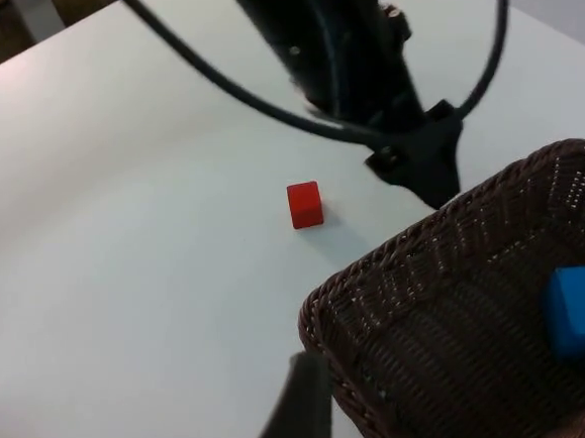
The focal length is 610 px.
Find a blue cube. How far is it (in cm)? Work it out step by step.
Position in the image: (577, 313)
Opposite edges: (576, 266), (576, 357)
Span in pixels = 357 - 266 = 91 px
Real span ≈ 6.6 cm
Depth = focal length · real span / span in pixels = 610 · 6.6 / 91 = 44.2 cm
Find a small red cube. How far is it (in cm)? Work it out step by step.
Position in the image: (305, 204)
Opposite edges: (301, 183), (309, 227)
Span in pixels = √((309 - 301)² + (227 - 183)²) = 45 px
Real span ≈ 4.1 cm
Depth = focal length · real span / span in pixels = 610 · 4.1 / 45 = 55.6 cm
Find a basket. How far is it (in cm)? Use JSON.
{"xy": [417, 303], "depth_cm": 49.5}
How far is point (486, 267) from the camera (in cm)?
50.9
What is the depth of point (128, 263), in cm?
56.7
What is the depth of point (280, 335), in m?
0.508
